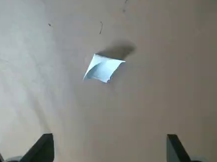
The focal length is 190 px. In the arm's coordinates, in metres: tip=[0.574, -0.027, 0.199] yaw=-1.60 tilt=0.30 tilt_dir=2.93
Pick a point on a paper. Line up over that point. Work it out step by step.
Paper: pixel (102, 68)
Spot straight below the gripper: (123, 55)
Error right in the picture ≈ -0.036 m
Error up in the picture ≈ -0.023 m
Picture right, in the arm's axes = (cos(yaw), sin(yaw)) = (cos(-1.60), sin(-1.60)) = (-0.029, -1.000)
Picture up, in the arm's axes = (-sin(yaw), cos(yaw)) = (1.000, -0.029)
Move = error right · picture right + error up · picture up = -0.036 · (-0.029, -1.000) + (-0.023) · (1.000, -0.029) = (-0.022, 0.037) m
Target = tip + move = (0.574, -0.027) + (-0.022, 0.037) = (0.552, 0.010) m
Distance to move = √((-0.022)² + 0.037²) = 0.043 m
Lined up to begin with (within 0.02 m)? 0.043 ≥ 0.02, so no
